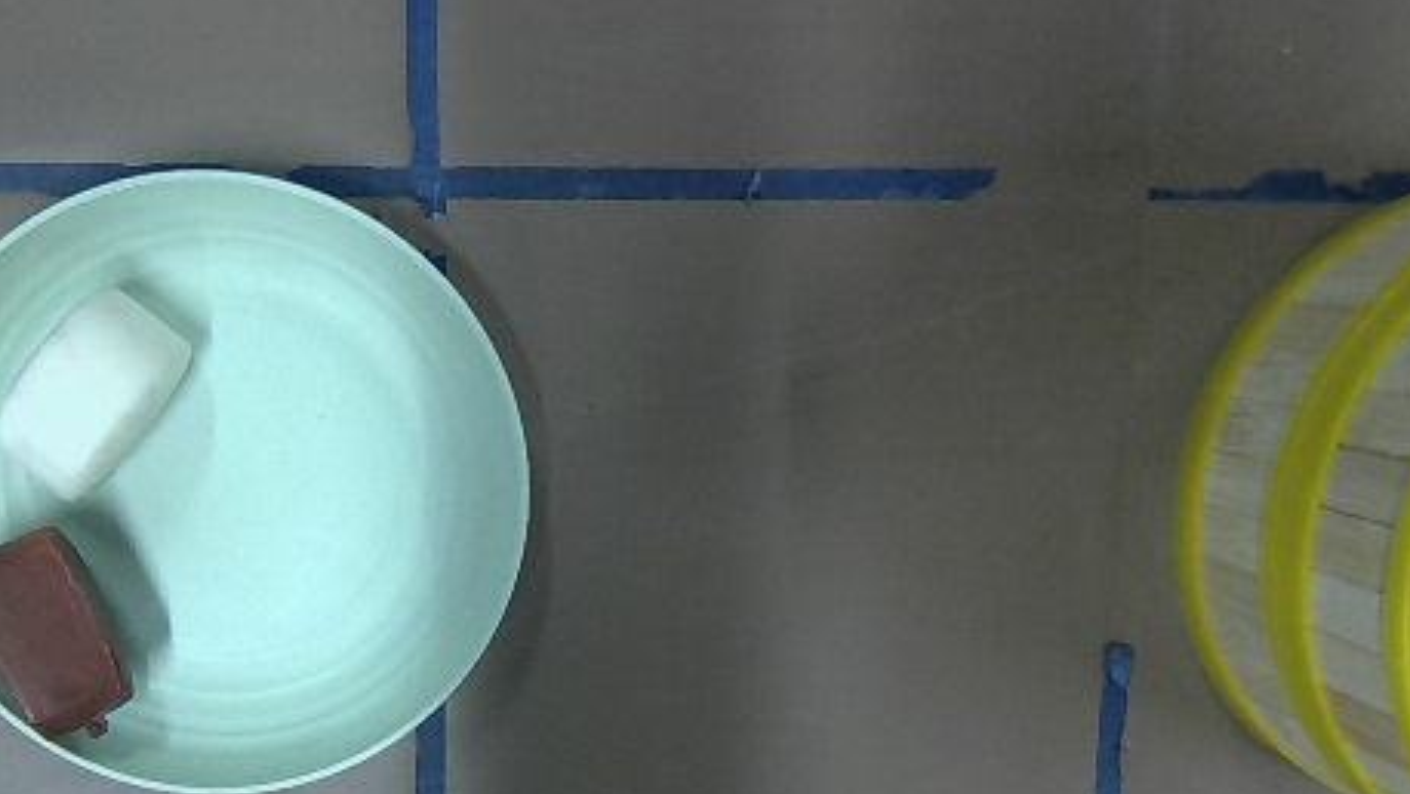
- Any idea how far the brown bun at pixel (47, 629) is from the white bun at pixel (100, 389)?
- 3.1 inches.
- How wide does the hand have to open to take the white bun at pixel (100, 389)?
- 1.6 inches.
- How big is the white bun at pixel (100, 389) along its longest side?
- 2.5 inches.
